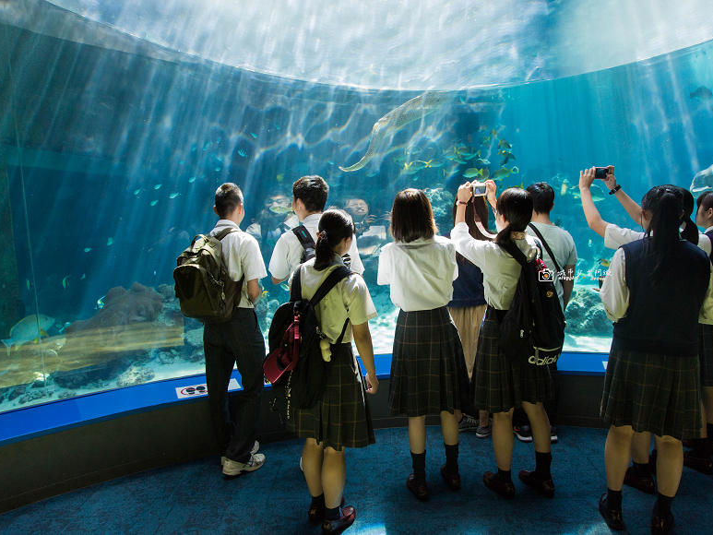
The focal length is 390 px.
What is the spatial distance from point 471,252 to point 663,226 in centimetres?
93

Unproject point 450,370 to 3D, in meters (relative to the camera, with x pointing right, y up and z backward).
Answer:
(0.58, -0.63, -2.40)

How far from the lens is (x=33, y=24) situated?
513 cm

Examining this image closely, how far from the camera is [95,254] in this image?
305 inches

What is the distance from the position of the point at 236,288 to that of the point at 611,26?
859 centimetres

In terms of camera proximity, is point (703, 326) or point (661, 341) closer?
point (661, 341)

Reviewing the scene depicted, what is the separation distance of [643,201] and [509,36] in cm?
666

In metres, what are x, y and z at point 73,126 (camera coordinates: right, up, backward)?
(-4.09, 2.03, -5.81)

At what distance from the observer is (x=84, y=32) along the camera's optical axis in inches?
227

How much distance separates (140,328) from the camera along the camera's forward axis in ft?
22.3

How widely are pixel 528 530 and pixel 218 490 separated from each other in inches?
76.7

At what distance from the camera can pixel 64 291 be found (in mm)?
7876

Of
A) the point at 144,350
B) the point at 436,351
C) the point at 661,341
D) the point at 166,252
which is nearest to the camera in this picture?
the point at 661,341

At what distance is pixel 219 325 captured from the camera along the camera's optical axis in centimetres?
278

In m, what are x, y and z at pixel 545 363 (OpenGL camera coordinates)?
(1.10, -0.56, -2.25)

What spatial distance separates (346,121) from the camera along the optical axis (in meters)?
9.45

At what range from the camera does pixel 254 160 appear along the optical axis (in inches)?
375

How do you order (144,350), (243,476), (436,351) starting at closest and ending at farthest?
(436,351)
(243,476)
(144,350)

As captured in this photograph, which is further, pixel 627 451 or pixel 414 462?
pixel 414 462

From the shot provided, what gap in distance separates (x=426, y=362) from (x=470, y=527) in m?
0.92

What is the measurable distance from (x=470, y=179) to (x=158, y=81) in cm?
636

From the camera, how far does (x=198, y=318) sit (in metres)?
2.66

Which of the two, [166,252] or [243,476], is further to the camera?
[166,252]
